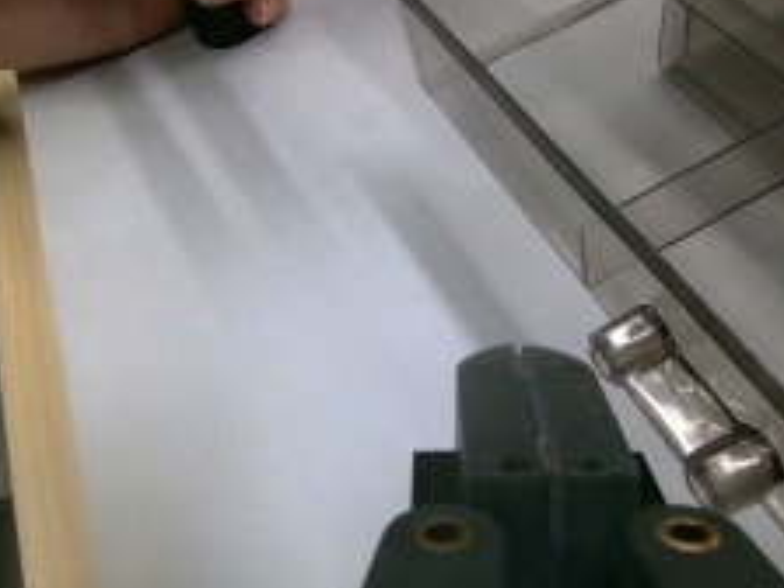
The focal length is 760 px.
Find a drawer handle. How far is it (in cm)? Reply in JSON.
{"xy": [680, 414], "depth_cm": 11.2}
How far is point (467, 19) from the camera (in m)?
0.258
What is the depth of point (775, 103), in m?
0.186
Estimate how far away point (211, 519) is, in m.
0.165
